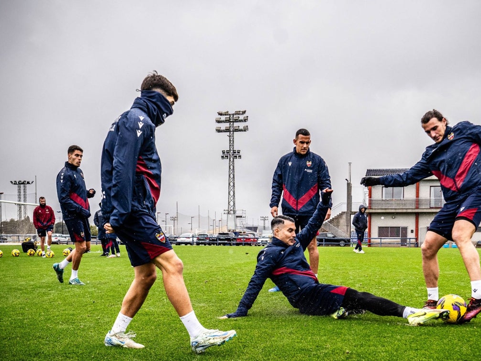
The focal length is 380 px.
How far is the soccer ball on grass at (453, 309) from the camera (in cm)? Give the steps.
Opposite edges: (436, 308), (466, 308)
Actual size ≈ 29.7 cm
Size in pixels = 466 - 436 = 30 px
Distance = focal length · actual size / size in pixels = 380 · 29.7 / 30 = 376.2 cm
